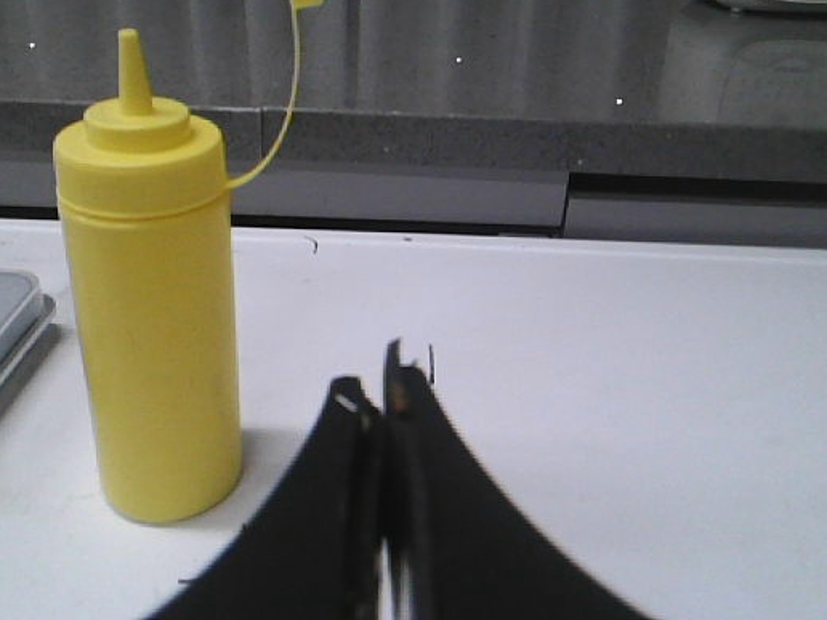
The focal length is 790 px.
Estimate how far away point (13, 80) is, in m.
0.610
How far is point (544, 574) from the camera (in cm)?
6.6
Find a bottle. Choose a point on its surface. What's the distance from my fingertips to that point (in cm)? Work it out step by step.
Where the fingertips would meet: at (385, 433), depth: about 11.7 cm
Bottle: at (143, 194), depth: about 27.8 cm
Forward = object depth - fingertip depth = 27.8 - 11.7 = 16.1 cm
Right of the fingertips: about -8.1 cm
Down from the fingertips: about -4.0 cm
Total distance = sqrt(forward^2 + right^2 + down^2) = sqrt(16.1^2 + (-8.1)^2 + (-4.0)^2) = 18.5 cm
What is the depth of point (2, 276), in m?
0.453
